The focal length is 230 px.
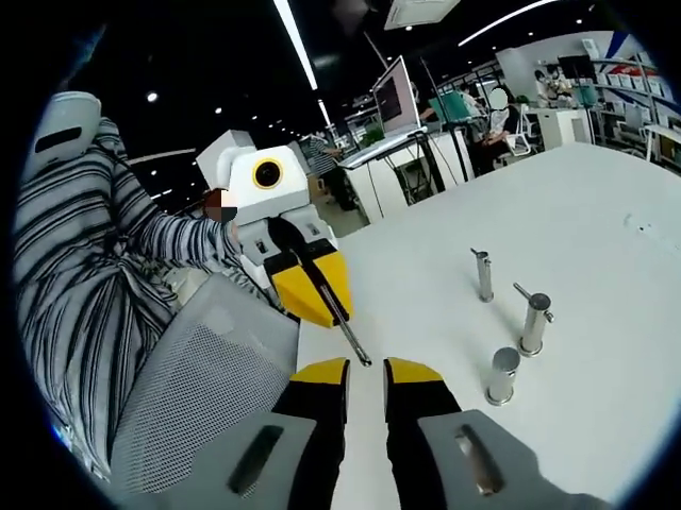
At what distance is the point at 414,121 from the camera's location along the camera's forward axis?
547 millimetres

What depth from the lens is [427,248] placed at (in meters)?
0.378

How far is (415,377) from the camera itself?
0.270 ft

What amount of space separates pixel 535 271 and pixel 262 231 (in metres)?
0.316

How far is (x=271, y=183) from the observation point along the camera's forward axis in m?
0.179

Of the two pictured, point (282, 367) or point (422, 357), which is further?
point (282, 367)

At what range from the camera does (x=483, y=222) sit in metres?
0.362

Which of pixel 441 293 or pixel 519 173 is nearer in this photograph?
pixel 441 293

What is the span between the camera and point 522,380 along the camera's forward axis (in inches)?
5.26

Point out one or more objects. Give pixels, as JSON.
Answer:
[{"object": "mesh chair", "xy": [203, 384]}, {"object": "thin cotter pin", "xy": [355, 344]}]

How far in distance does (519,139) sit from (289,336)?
262.2cm

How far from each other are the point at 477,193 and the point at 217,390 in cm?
61.3

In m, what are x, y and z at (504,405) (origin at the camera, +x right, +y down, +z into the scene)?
(0.126, 0.122, 0.126)

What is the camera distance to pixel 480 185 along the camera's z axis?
50.2cm

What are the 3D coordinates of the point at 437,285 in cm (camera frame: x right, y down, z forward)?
(11.4, 3.5, 29.1)

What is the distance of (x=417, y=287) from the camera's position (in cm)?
30.8

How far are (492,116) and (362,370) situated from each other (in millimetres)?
2650

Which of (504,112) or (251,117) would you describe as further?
(251,117)
